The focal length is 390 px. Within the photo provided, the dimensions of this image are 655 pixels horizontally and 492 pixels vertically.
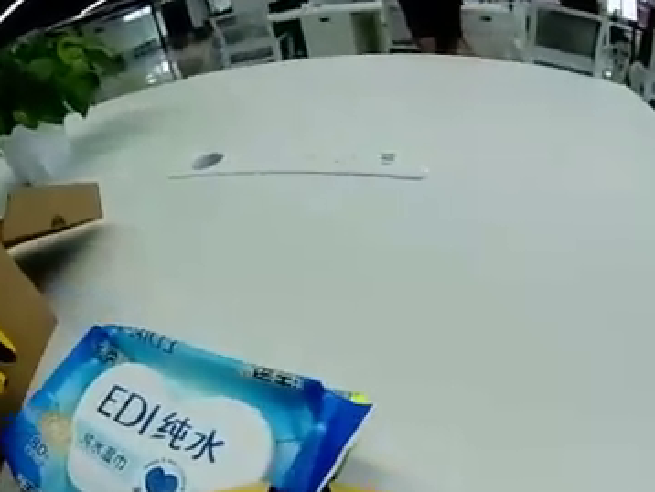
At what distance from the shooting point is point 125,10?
464.3cm

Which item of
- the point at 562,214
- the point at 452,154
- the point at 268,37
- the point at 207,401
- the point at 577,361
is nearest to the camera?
the point at 207,401

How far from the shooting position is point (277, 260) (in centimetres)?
27.9

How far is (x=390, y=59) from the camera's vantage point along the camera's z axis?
0.781 metres

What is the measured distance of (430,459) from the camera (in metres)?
0.151

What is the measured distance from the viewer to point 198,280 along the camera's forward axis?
0.899ft

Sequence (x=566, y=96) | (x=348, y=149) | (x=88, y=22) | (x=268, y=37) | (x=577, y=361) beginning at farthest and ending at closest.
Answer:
(x=88, y=22) > (x=268, y=37) > (x=566, y=96) > (x=348, y=149) > (x=577, y=361)

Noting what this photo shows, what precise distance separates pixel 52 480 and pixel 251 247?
21.4cm

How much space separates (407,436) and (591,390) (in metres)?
0.106

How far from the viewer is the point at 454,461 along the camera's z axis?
0.149 m

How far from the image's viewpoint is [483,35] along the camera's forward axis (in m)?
2.335

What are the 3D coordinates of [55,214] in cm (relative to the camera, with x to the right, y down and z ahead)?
(-23.5, -3.6, 28.0)

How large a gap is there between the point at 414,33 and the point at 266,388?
2792 mm

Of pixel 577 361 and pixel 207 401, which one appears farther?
pixel 577 361

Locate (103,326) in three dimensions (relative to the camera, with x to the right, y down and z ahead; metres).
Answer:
(-0.128, 0.043, 0.192)

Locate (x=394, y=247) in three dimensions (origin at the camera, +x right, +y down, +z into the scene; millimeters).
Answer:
(47, 1, 271)

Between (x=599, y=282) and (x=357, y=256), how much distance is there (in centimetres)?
17.4

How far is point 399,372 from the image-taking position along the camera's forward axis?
0.628 ft

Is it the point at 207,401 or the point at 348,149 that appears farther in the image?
the point at 348,149

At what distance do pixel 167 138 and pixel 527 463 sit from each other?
2.040ft

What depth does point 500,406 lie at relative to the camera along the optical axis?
16.6 cm

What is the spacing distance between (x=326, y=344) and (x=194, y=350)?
7.5cm

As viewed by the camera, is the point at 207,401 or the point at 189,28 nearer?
the point at 207,401
